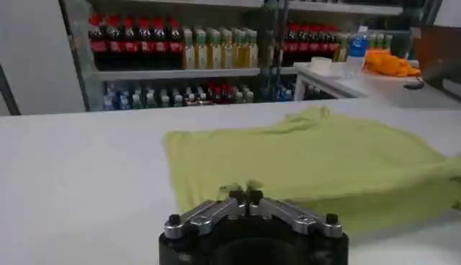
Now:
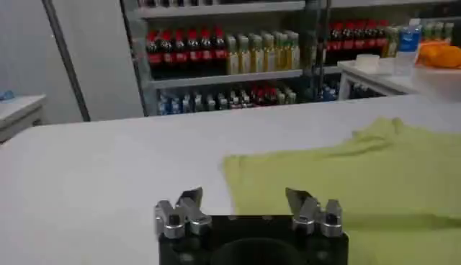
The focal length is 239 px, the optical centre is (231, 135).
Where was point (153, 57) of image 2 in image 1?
[98, 45]
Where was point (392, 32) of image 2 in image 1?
[342, 38]
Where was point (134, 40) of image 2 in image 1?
[74, 24]
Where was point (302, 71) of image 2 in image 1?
[260, 70]
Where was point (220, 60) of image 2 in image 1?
[175, 53]
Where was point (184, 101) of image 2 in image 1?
[134, 96]
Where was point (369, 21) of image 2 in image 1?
[323, 26]
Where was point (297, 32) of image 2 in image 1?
[255, 30]
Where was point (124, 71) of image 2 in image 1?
[64, 59]
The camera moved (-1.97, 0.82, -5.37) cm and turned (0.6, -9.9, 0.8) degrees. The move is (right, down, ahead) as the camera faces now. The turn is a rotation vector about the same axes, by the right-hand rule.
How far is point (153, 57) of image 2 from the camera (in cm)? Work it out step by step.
Match in image 1: (98, 45)
Lens distortion: small
Without the rotation = (98, 45) rotated by (-0.6, 9.9, -0.8) degrees = (147, 56)
Disparity in x = 147 − 153 = -6 px, too small to triangulate
Depth ≈ 127.9 cm
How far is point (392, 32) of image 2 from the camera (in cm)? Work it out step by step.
Match in image 1: (342, 38)
Lens distortion: small
Without the rotation = (342, 38) rotated by (-0.6, 9.9, -0.8) degrees = (395, 29)
Disparity in x = 395 − 392 = 3 px, too small to triangulate
Depth ≈ 140.6 cm
